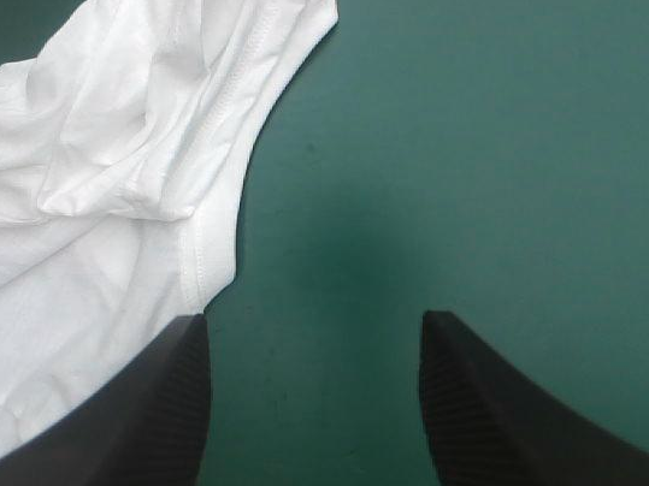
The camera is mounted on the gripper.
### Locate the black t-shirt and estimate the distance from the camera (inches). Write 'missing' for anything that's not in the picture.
missing

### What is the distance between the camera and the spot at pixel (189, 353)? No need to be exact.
approx. 4 inches

